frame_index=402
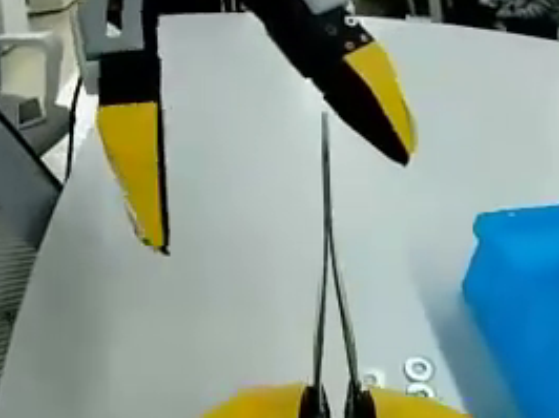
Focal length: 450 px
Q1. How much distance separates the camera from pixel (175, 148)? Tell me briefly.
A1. In camera coordinates, pixel (175, 148) has a depth of 358 millimetres.

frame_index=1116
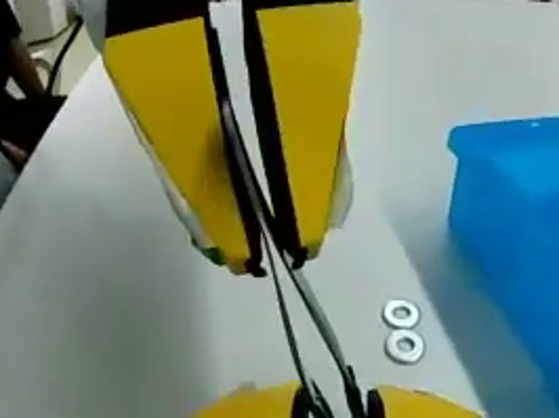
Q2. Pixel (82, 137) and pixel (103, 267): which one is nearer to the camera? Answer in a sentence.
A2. Between pixel (82, 137) and pixel (103, 267), the lens is nearest to pixel (103, 267).

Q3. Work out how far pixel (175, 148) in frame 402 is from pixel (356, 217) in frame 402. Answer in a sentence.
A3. The 3D distance between pixel (175, 148) in frame 402 and pixel (356, 217) in frame 402 comes to 161 millimetres.

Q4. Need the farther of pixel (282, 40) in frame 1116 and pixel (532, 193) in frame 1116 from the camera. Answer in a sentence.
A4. Given pixel (282, 40) in frame 1116 and pixel (532, 193) in frame 1116, the farther one from the lens is pixel (532, 193) in frame 1116.

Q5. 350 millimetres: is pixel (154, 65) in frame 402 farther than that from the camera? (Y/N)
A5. N

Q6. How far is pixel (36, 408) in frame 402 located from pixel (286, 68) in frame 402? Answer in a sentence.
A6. A straight line from pixel (36, 408) in frame 402 to pixel (286, 68) in frame 402 would be 434 millimetres long.

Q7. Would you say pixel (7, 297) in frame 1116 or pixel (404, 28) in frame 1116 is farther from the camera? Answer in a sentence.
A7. When pixel (7, 297) in frame 1116 and pixel (404, 28) in frame 1116 are compared by camera distance, the farther is pixel (404, 28) in frame 1116.

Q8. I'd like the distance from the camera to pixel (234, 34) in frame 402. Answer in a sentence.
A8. From where the picture was taken, pixel (234, 34) in frame 402 is about 601 millimetres away.

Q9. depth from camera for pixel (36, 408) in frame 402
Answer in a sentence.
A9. The camera's distance to pixel (36, 408) in frame 402 comes out to 178 millimetres.

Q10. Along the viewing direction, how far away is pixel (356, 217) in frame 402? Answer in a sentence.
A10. The range from the camera to pixel (356, 217) in frame 402 is 298 millimetres.

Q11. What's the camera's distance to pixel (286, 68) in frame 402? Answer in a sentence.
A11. Relative to the camera, pixel (286, 68) in frame 402 sits at a depth of 500 millimetres.

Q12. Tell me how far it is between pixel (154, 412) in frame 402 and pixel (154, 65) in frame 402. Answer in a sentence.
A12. Pixel (154, 65) in frame 402 lies at a distance from pixel (154, 412) in frame 402 of about 150 millimetres.

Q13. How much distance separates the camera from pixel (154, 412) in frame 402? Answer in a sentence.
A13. Relative to the camera, pixel (154, 412) in frame 402 sits at a depth of 186 millimetres.

